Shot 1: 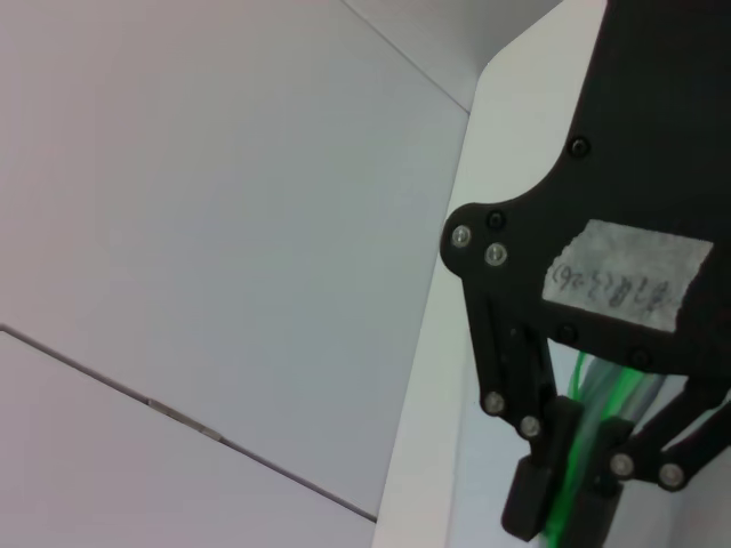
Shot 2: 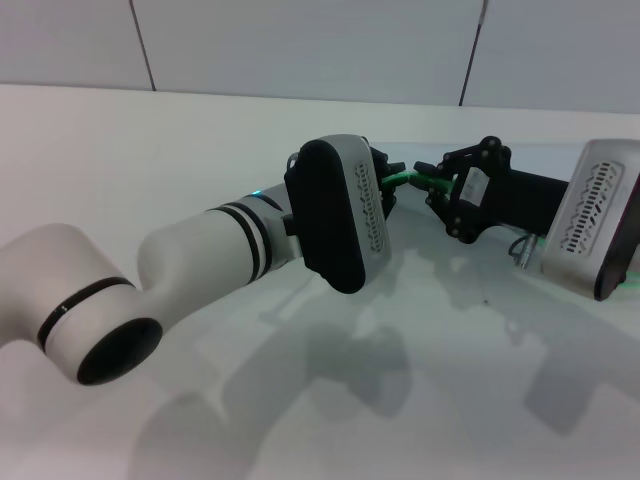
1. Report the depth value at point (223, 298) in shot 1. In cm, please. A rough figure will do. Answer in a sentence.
Measured from the camera, point (223, 298) in shot 1 is 42 cm away.
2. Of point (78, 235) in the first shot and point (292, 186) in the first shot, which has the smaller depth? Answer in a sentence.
Between point (292, 186) in the first shot and point (78, 235) in the first shot, the nearer to the camera turns out to be point (78, 235) in the first shot.
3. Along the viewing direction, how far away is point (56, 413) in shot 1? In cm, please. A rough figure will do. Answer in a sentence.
The photo places point (56, 413) in shot 1 at a depth of 35 cm.
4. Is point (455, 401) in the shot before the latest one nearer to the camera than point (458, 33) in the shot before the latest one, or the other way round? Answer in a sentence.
Between point (458, 33) in the shot before the latest one and point (455, 401) in the shot before the latest one, the one that comes first in depth is point (455, 401) in the shot before the latest one.
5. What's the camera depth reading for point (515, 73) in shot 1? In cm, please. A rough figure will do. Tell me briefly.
The depth of point (515, 73) in shot 1 is 55 cm.
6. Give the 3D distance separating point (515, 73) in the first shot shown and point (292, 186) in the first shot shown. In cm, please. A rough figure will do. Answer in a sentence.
The direct distance between point (515, 73) in the first shot shown and point (292, 186) in the first shot shown works out to 21 cm.
